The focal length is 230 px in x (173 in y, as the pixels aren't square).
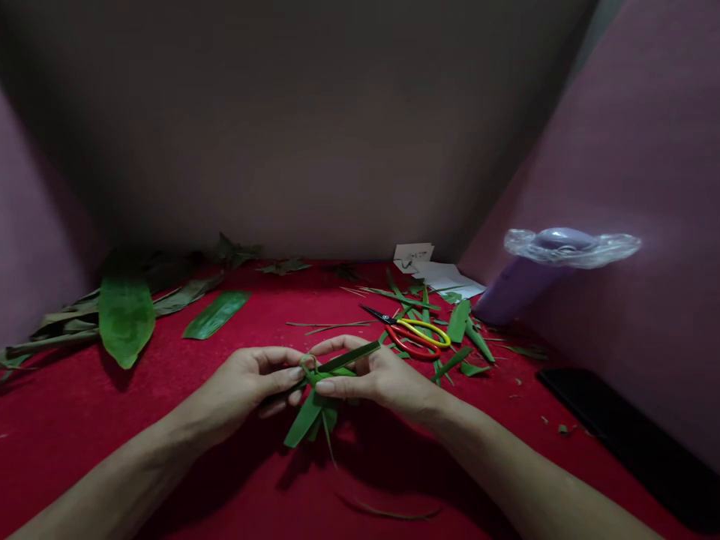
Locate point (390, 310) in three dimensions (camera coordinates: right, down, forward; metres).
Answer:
(0.055, 0.102, 0.455)

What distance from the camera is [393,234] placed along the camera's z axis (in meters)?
0.626

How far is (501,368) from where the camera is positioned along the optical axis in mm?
374

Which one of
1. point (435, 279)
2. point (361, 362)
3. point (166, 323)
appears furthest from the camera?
point (435, 279)

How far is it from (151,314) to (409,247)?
0.588 m

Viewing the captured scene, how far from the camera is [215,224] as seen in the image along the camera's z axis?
1.634 ft

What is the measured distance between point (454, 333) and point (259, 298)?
35.2 centimetres

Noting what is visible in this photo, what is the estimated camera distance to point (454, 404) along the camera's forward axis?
8.39 inches

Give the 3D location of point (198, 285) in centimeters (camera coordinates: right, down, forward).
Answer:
(-31.3, 3.9, 41.7)

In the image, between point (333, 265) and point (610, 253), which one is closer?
point (610, 253)

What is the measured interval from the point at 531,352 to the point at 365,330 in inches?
10.48

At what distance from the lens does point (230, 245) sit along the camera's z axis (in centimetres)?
52.4

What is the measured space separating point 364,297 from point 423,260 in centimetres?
27.2

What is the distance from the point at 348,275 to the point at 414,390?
366 mm

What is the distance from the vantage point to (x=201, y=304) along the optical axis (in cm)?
38.7

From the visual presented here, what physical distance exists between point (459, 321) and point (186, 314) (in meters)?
0.472

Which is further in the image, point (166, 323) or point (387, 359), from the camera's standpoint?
point (166, 323)

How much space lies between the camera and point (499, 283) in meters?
0.432

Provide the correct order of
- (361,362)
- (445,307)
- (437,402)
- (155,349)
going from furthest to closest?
1. (445,307)
2. (155,349)
3. (361,362)
4. (437,402)

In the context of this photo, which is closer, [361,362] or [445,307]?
[361,362]

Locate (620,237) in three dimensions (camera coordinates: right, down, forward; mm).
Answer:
(329, -56, 354)

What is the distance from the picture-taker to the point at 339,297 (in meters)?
0.470

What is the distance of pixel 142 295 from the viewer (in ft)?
1.201
